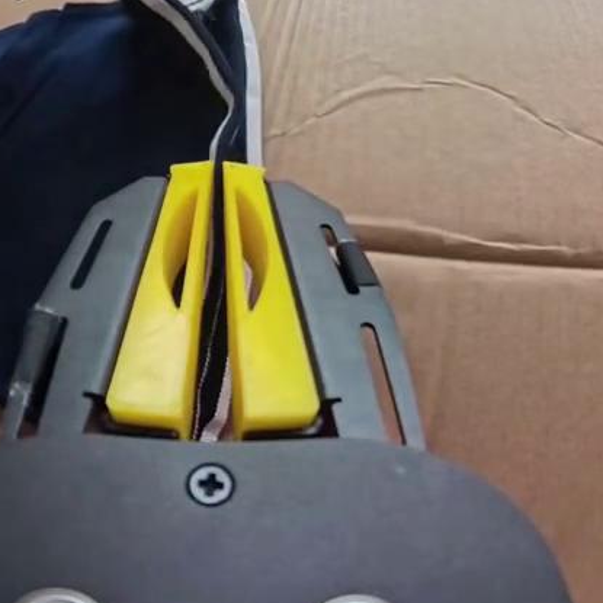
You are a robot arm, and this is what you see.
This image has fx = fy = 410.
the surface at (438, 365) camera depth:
29.4 centimetres
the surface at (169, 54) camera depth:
38.0 centimetres
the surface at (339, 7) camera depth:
40.1 centimetres
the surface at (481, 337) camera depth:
29.3 centimetres
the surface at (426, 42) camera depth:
36.4 centimetres
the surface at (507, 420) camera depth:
27.6 centimetres
